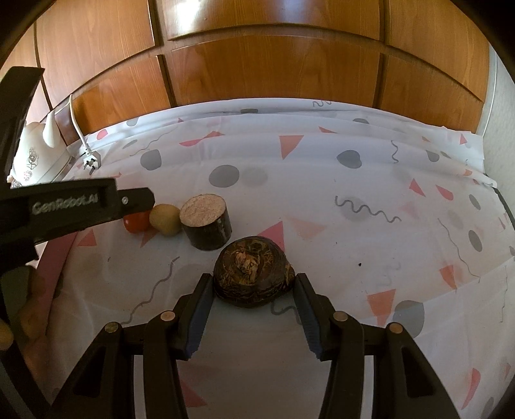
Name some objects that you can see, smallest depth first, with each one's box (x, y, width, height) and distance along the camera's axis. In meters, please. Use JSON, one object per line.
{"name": "brown yam piece", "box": [213, 236, 82, 71], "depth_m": 0.103}
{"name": "brown yam piece", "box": [180, 194, 52, 57], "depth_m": 0.129}

